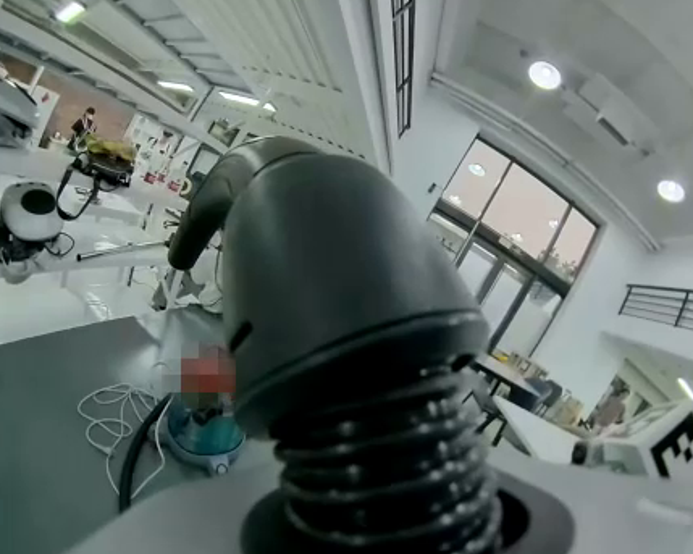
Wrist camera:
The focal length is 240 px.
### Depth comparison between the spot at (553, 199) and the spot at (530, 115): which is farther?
The spot at (553, 199) is further away.

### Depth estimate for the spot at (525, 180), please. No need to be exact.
Looks like 4.3 metres.

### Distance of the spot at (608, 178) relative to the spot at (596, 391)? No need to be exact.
About 4.9 metres apart.

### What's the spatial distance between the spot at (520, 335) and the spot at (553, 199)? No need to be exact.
Around 3.2 metres.

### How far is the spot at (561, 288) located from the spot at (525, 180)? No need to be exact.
Roughly 2.5 metres in a straight line.

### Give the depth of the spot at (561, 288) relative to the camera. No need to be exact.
Close to 4.1 metres.

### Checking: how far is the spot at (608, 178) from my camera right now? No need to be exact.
That's 3.1 metres.

